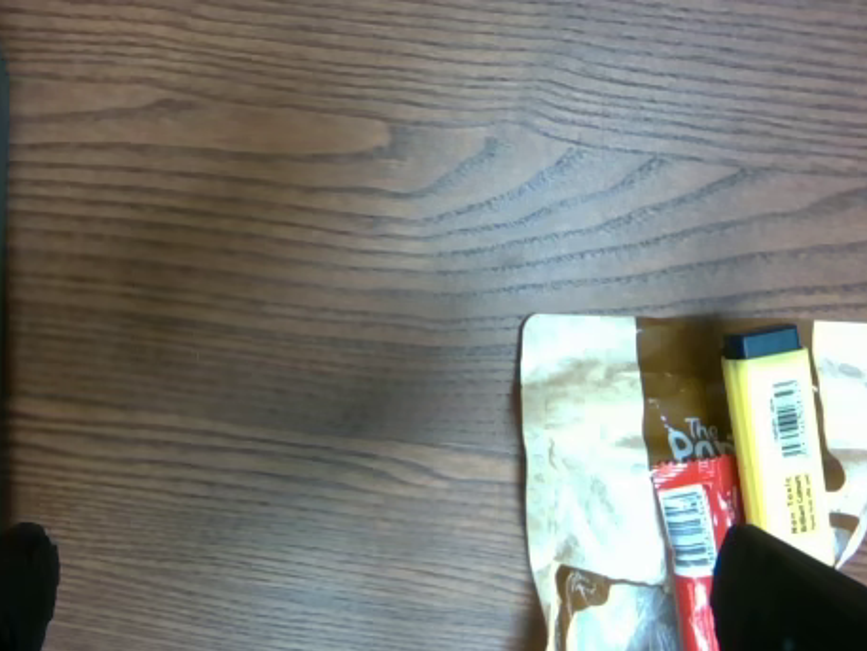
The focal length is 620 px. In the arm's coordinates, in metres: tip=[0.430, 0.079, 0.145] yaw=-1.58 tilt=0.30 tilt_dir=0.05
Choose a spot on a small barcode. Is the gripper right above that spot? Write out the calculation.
Small barcode: at (786, 390)
Going straight down, the gripper lands at: (377, 365)
Gap right in the picture: about 0.136 m
Gap up in the picture: about 0.001 m
Picture right, in the arm's axes = (cos(yaw), sin(yaw)) = (cos(-1.58), sin(-1.58)) = (-0.009, -1.000)
Picture up, in the arm's axes = (-sin(yaw), cos(yaw)) = (1.000, -0.009)
Move = gap right * picture right + gap up * picture up = 0.136 * (-0.009, -1.000) + 0.001 * (1.000, -0.009) = (0.000, -0.136) m
Goal = tip + move = (0.430, 0.079) + (0.000, -0.136) = (0.430, -0.057) m
Length of the move = sqrt(0.000^2 + (-0.136)^2) = 0.136 m
Lined up (within 0.02 m)? 0.136 >= 0.02, so no
